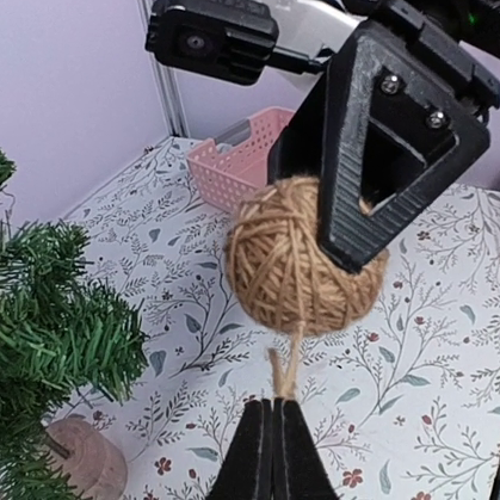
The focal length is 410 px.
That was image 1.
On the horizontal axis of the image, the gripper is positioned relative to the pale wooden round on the right.
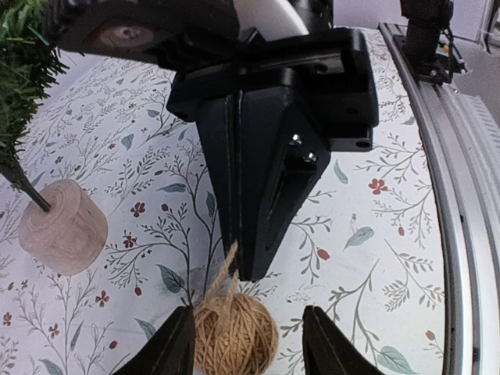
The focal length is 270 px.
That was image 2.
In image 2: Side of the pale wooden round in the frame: left.
